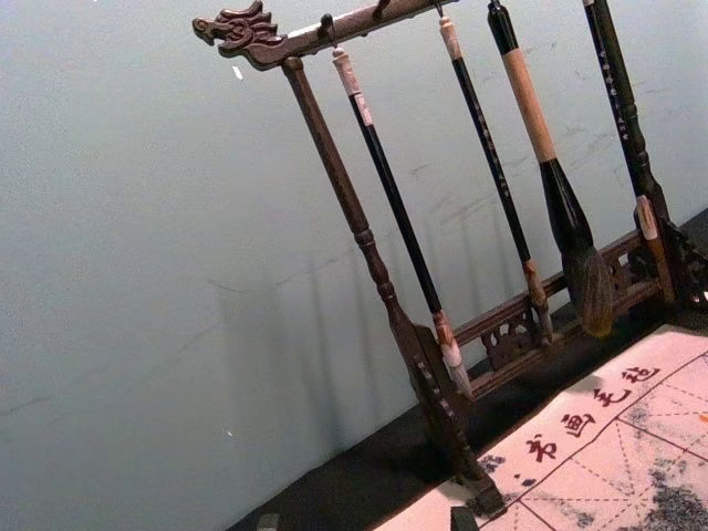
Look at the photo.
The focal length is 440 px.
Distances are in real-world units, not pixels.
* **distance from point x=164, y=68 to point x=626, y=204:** 46.1 cm
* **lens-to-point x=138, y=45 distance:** 31.1 cm
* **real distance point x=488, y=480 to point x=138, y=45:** 36.4 cm
